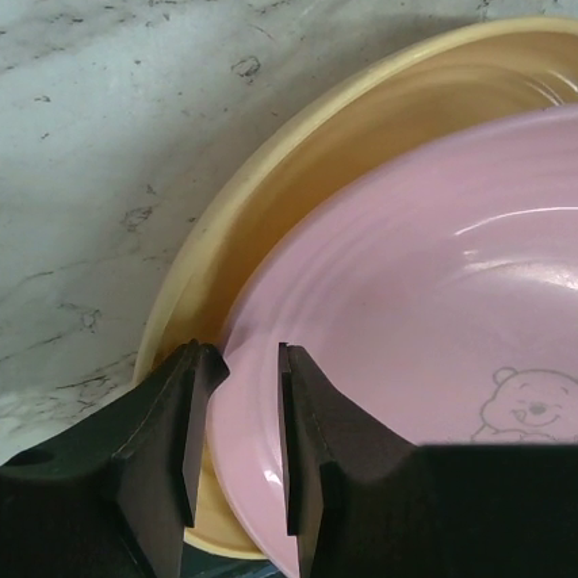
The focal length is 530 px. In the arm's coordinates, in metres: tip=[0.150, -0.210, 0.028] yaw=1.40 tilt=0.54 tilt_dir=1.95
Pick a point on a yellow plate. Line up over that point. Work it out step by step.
Yellow plate: pixel (470, 76)
Going straight down, the gripper lands at: (234, 345)
Error right in the picture ~ 0.069 m
Error up in the picture ~ 0.068 m
Picture right, in the arm's axes = (cos(yaw), sin(yaw)) = (cos(1.40), sin(1.40)) = (0.170, 0.985)
Picture up, in the arm's axes = (-sin(yaw), cos(yaw)) = (-0.985, 0.170)
Move = error right * picture right + error up * picture up = 0.069 * (0.170, 0.985) + 0.068 * (-0.985, 0.170) = (-0.055, 0.080) m
Target = tip + move = (0.150, -0.210) + (-0.055, 0.080) = (0.095, -0.130) m
Length of the move = sqrt((-0.055)**2 + 0.080**2) = 0.097 m
Already lined up (within 0.02 m)? 0.097 >= 0.02, so no
